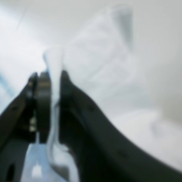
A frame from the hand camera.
Depth reading at the surface at (131, 22)? Answer in a sentence. -> From the lens, the surface at (131, 22) is about 9.0 inches away.
For this image, determine the depth of the surface at (145, 119). Answer in a sentence. -> The estimated depth of the surface at (145, 119) from the camera is 7.6 inches.
which is nearer, the surface at (7, 49) or the surface at (121, 63)
Answer in a sentence. -> Between the surface at (7, 49) and the surface at (121, 63), the lens is nearest to the surface at (121, 63).
Could you estimate how far the surface at (54, 17) is from the camera? Answer in a sentence. -> From the lens, the surface at (54, 17) is about 11.1 inches away.
What's the range from the camera to the surface at (71, 32)? Answer in a sentence. -> From where the picture was taken, the surface at (71, 32) is about 10.2 inches away.
Distance of the surface at (174, 121) from the lens? Answer in a sentence. -> The scene depth at the surface at (174, 121) is 7.4 inches.
